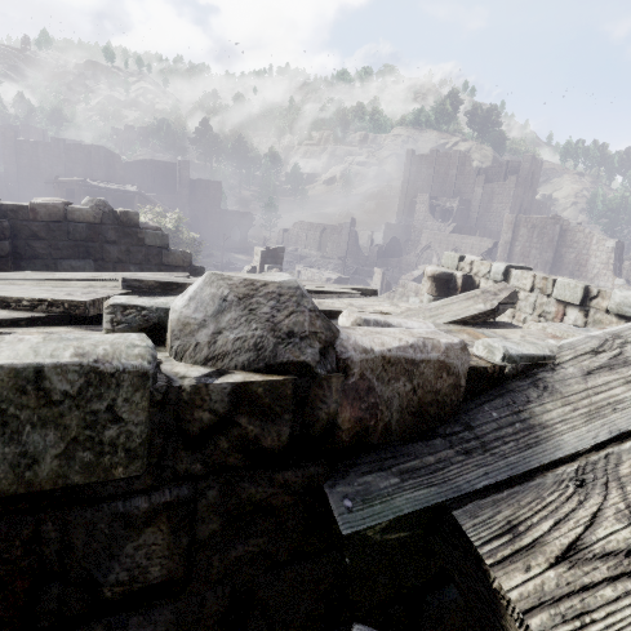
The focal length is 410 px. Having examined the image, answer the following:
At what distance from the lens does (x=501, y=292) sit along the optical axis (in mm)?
5168

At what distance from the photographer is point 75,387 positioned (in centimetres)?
107

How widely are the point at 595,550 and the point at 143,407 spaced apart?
4.66 ft

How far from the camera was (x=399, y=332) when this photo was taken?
1659mm

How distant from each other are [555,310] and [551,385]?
6.14 metres

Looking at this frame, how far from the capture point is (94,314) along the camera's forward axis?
3729 millimetres

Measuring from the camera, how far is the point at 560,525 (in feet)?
4.30

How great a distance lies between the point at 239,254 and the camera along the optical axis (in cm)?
6711

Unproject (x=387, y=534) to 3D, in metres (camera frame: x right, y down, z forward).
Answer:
(0.25, 0.73, 1.38)

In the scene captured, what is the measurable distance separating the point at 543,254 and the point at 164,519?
4290 cm

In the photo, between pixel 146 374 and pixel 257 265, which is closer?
pixel 146 374

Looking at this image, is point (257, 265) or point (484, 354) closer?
point (484, 354)

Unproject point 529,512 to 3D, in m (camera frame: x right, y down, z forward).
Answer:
(0.72, 0.66, 1.35)

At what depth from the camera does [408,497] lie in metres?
1.40

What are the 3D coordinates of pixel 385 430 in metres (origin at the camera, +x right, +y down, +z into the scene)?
(0.27, 0.43, 1.56)

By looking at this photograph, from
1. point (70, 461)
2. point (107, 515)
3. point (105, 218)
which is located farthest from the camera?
point (105, 218)

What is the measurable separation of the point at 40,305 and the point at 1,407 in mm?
3263

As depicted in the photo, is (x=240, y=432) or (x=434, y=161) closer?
(x=240, y=432)

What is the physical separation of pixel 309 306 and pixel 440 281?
809 centimetres

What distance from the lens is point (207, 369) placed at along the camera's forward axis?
136 centimetres

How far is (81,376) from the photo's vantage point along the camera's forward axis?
3.52ft

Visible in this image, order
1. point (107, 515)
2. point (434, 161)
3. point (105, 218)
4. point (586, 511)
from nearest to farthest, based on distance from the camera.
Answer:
point (107, 515)
point (586, 511)
point (105, 218)
point (434, 161)

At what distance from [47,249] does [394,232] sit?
223 ft
